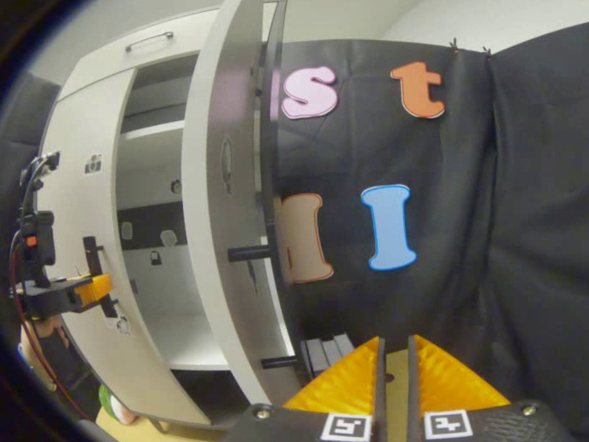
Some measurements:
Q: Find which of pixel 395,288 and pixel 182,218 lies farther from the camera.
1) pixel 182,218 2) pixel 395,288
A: 2
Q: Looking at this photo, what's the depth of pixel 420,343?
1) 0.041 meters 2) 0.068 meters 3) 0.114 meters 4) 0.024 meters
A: 3
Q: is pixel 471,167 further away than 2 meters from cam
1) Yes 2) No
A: 2
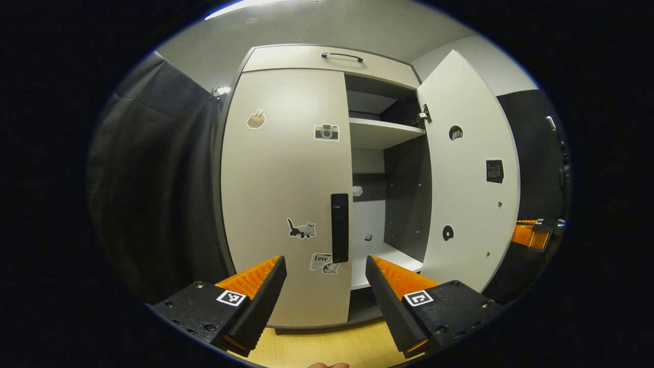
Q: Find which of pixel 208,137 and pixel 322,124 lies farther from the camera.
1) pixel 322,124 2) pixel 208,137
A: 2
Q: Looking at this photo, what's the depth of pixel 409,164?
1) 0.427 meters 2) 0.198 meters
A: 1
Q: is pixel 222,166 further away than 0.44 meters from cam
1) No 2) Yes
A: 1
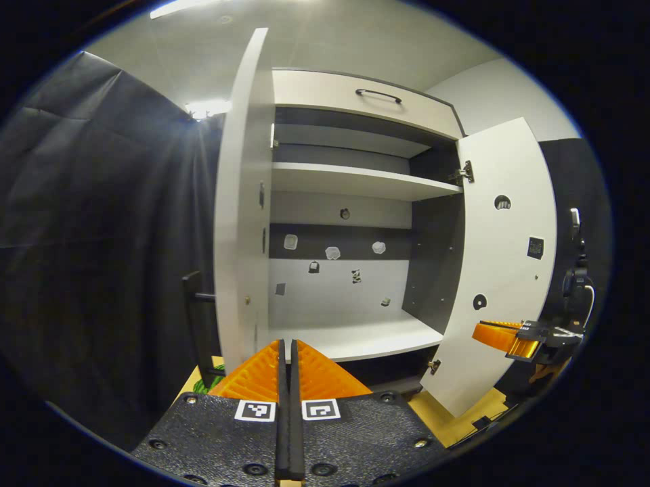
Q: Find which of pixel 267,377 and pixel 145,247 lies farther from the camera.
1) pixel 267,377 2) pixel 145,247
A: 2
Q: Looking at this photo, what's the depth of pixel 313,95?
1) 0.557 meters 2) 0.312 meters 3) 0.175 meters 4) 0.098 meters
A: 2
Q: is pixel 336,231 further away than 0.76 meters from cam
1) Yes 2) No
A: 2
